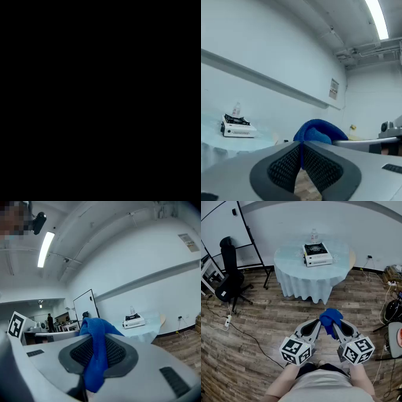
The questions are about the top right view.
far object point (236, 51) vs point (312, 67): point (312, 67)
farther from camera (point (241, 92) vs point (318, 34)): point (318, 34)
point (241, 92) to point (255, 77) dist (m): 0.33
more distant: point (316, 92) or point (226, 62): point (316, 92)
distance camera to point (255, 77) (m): 1.35
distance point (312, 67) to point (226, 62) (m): 1.66
